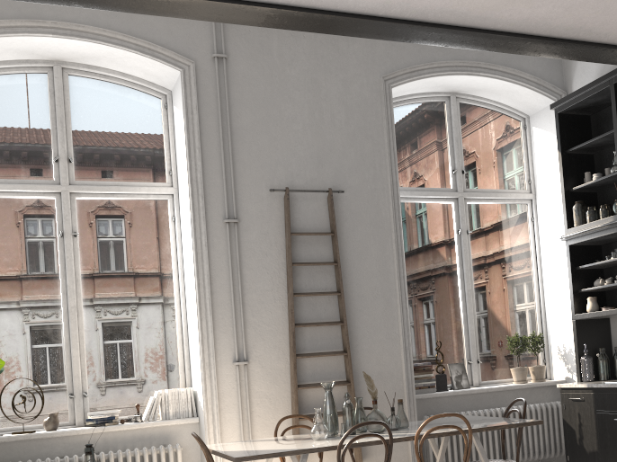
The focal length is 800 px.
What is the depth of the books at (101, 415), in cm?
631.7
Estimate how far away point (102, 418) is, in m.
6.314
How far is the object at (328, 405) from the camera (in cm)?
573.8
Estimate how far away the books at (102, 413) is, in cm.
634.4
